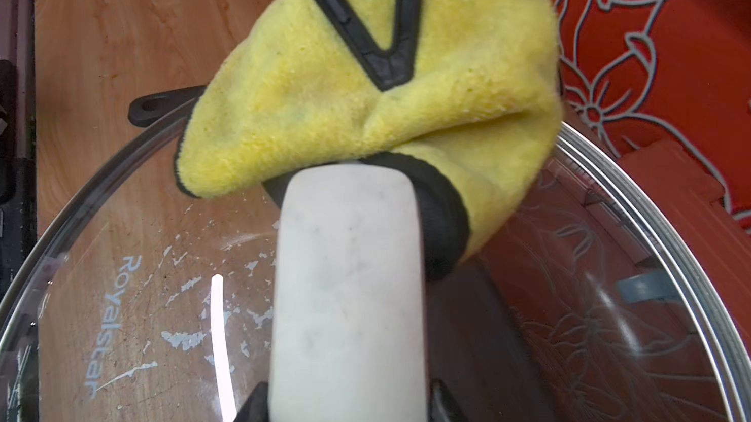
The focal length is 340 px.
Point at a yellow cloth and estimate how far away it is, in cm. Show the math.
Pixel: (291, 108)
Edge pixels: (226, 60), (556, 134)
Size in the image = √((556 − 226)² + (134 − 60)²) = 338 px
True size ≈ 14.2 cm
Depth = focal length × true size / size in the image = 340 × 14.2 / 338 = 14.3 cm
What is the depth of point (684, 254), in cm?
16.7
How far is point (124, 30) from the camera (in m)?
0.491
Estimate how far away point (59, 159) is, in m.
0.383
